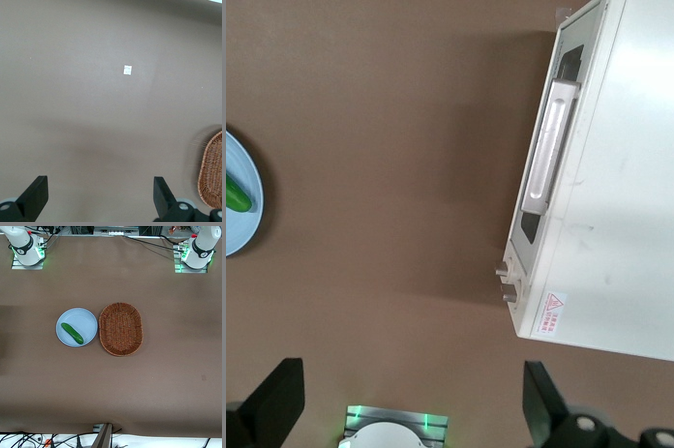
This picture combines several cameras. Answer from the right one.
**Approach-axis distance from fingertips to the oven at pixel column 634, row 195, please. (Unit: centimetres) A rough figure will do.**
22

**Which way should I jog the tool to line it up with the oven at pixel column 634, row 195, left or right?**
right

